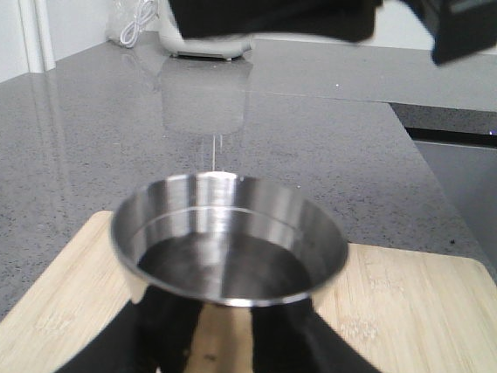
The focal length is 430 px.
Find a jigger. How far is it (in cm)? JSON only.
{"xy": [218, 248], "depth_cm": 10.6}
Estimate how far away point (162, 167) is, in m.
0.446
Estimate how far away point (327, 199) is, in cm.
39.9
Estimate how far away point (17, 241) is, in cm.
31.7
